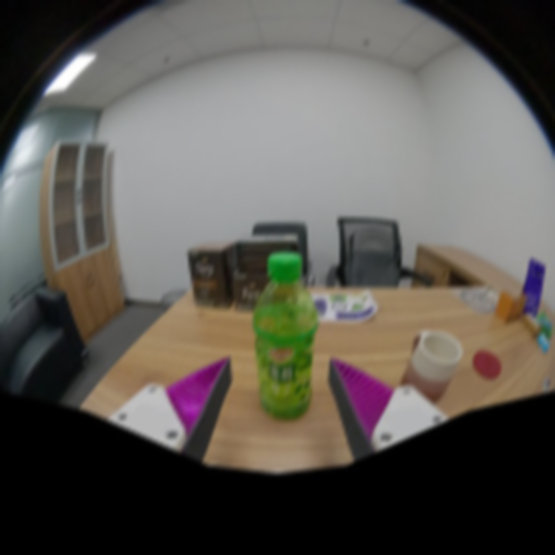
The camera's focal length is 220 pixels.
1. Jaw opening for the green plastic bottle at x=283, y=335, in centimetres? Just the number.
5.3
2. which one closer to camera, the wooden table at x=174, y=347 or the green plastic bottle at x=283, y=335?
green plastic bottle
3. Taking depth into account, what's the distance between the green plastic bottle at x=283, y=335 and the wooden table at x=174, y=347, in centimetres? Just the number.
32.5
